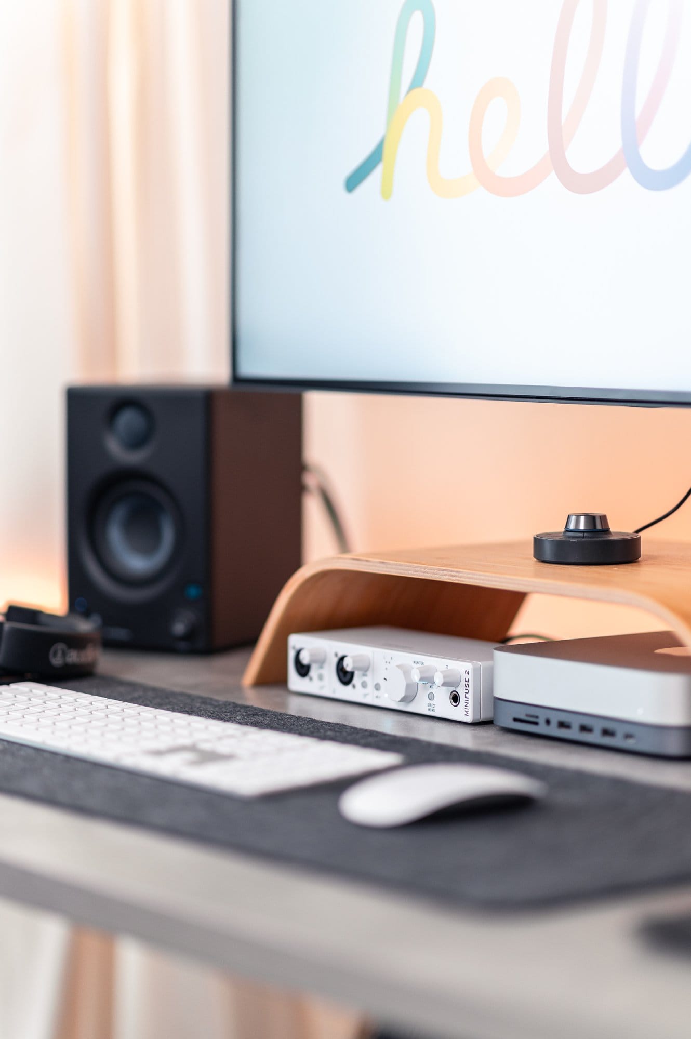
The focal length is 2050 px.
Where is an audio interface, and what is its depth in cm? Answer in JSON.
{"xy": [396, 671], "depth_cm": 140.5}
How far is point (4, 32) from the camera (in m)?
1.743
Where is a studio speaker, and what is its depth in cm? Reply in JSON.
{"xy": [182, 511], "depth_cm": 163.8}
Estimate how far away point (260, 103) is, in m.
1.608
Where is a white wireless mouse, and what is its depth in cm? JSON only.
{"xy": [432, 793], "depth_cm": 113.3}
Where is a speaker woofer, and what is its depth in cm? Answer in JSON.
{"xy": [136, 532], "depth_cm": 167.9}
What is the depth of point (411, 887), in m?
1.070
